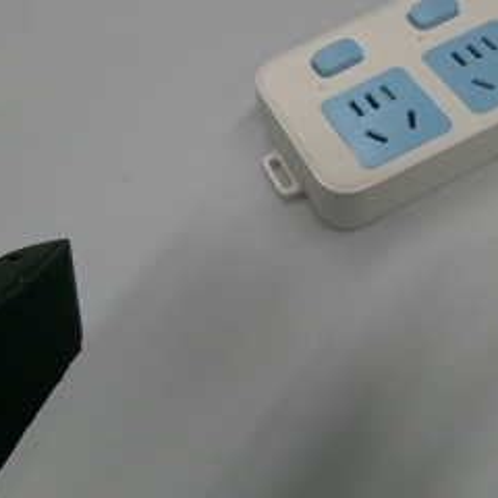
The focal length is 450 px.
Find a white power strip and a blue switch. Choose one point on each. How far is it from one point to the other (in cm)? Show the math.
White power strip: pixel (399, 100), depth ≈ 15.8 cm
Blue switch: pixel (341, 54), depth ≈ 16.8 cm
Gap across the image ≈ 2.8 cm
Depth gap = 16.8 - 15.8 = 1.0 cm
Distance = sqrt(gap across the image^2 + depth gap^2) = sqrt(2.8^2 + 1.0^2) = 3.0 cm
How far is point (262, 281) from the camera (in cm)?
17.0
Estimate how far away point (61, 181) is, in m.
0.20
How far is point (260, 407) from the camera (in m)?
0.15
